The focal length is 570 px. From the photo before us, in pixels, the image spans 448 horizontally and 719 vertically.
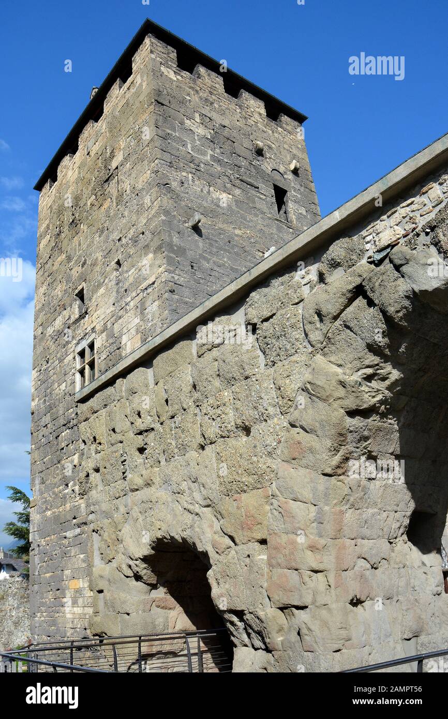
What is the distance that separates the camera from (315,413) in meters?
3.93

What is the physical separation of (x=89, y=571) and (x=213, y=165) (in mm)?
6381

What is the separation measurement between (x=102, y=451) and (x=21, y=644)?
42.2 feet

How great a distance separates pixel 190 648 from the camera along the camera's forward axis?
19.5ft

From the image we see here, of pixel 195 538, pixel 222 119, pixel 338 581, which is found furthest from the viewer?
pixel 222 119

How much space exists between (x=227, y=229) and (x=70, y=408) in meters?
3.86

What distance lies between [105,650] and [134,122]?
756 cm

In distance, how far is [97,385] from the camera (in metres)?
6.82

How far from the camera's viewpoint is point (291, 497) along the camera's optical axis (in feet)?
13.0

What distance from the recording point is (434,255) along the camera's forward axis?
134 inches

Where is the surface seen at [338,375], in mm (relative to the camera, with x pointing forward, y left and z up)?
(3832, -760, -109)

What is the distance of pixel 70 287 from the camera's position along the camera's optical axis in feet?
34.4

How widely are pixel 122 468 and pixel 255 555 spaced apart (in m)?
2.33

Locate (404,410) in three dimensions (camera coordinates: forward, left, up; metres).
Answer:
(4.04, -1.27, -0.36)

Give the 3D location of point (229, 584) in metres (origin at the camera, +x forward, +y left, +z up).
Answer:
(4.36, -0.04, -1.71)

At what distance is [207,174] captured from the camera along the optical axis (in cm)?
916

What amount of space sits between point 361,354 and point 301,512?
1133 mm

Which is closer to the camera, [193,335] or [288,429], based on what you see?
[288,429]

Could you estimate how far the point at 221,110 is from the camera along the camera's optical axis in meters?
10.0

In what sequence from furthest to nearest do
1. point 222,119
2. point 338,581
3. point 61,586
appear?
point 222,119
point 61,586
point 338,581

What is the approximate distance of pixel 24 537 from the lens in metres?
23.8

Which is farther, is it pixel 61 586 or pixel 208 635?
pixel 61 586

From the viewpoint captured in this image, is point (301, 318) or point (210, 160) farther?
point (210, 160)
